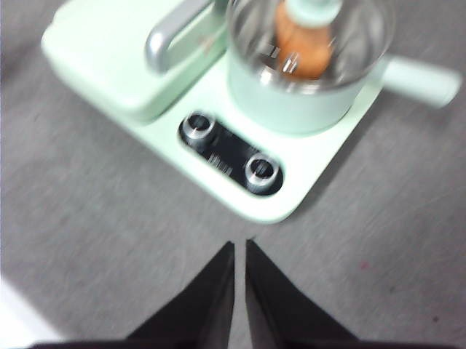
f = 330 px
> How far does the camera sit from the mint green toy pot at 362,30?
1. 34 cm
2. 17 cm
1
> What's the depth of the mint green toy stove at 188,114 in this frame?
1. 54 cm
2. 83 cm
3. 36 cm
3
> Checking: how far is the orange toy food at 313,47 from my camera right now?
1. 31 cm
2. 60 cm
1
